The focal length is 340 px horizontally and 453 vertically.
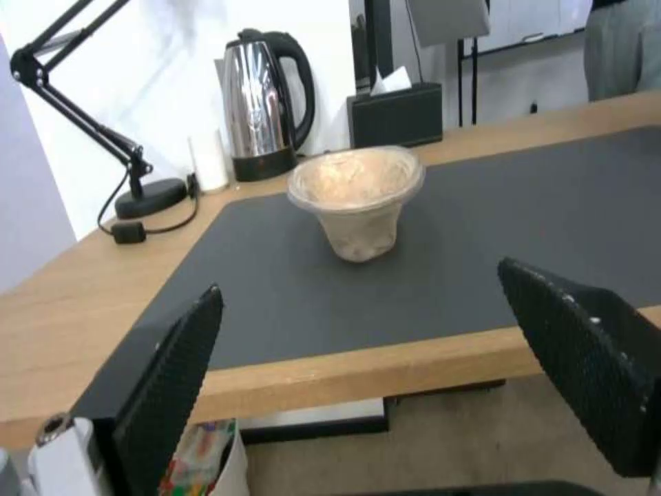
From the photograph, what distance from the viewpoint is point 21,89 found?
83.7 centimetres

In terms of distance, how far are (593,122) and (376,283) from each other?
0.60 m

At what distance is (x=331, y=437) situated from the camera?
127.4 centimetres

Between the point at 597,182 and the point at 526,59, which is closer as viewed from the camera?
the point at 597,182

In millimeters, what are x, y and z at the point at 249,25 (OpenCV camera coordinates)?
(-188, -399, 784)

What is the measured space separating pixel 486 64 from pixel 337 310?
295.1 cm

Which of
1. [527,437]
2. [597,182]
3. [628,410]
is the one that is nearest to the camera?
[628,410]

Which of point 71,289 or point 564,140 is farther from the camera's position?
point 564,140

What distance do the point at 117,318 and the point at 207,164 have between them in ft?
1.32

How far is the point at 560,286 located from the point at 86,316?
0.42 m

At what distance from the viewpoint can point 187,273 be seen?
0.40 m

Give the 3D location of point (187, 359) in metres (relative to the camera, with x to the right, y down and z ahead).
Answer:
(-0.038, 0.022, 0.089)

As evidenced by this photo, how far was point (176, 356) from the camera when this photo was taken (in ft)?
0.28

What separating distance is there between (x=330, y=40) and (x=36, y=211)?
82.5 centimetres

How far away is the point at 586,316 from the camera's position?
82 millimetres

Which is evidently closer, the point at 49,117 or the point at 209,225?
the point at 209,225

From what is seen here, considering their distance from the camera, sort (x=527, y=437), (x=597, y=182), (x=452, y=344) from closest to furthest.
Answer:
(x=452, y=344), (x=597, y=182), (x=527, y=437)

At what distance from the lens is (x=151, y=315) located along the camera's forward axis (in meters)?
0.34

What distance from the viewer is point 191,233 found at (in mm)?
524

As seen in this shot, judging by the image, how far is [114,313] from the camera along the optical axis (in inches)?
13.90

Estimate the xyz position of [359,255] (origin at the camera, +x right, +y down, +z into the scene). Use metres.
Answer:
(0.031, 0.004, 0.340)

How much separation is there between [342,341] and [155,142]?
82.2cm

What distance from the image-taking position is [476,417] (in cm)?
124.6
